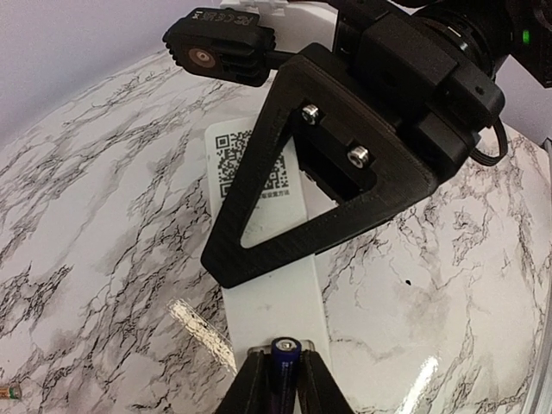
Between the point at (210,22) and the blue battery at (285,362), the one more in the foreground is the blue battery at (285,362).
In this photo, of the point at (200,178) and the white remote control at (274,297), the one closer to the camera is the white remote control at (274,297).
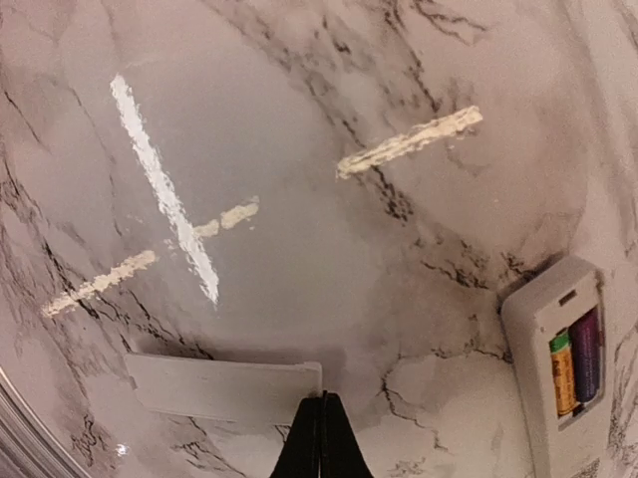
Between the white remote control at (543,339) and the point at (117,411), the one more in the foreground is the white remote control at (543,339).
In this photo, of the point at (398,459) and the point at (495,131), the one closer to the camera is the point at (495,131).
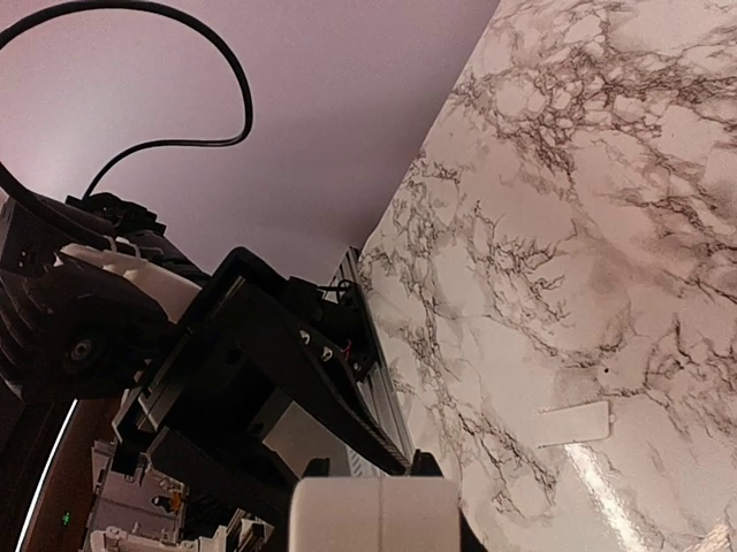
Between the point at (390,165) and the remote control at (374,518), the one more in the foreground is the remote control at (374,518).
In this photo, of the plate at (571,424) and the point at (513,77), the one closer to the camera is the plate at (571,424).
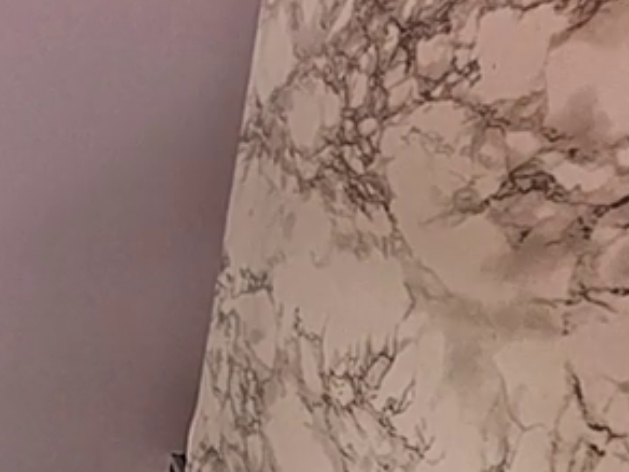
Between the point at (513,242) and the point at (113,139), the one more in the foreground is the point at (513,242).
In this photo, of the point at (345,373) and the point at (222,429), the one closer to the camera is the point at (345,373).
